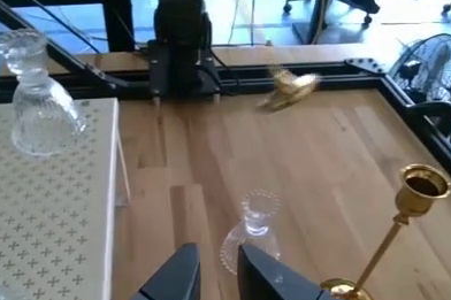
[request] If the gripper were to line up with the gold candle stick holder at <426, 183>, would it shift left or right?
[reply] Right
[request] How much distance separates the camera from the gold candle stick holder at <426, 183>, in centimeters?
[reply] 26.4 centimeters
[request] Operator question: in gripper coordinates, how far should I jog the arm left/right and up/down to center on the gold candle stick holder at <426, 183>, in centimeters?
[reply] Right 15.9 centimeters, down 2.9 centimeters
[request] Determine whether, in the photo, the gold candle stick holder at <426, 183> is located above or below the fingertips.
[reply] Above
